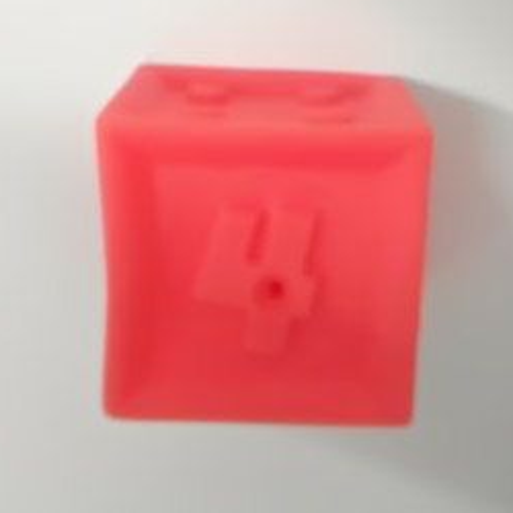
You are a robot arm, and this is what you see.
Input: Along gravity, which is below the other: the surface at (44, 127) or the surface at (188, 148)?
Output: surface at (44, 127)
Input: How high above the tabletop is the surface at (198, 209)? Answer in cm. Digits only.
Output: 4.8
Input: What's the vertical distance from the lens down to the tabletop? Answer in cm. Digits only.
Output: 21.1
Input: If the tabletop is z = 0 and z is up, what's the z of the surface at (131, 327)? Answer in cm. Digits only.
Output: 5.0
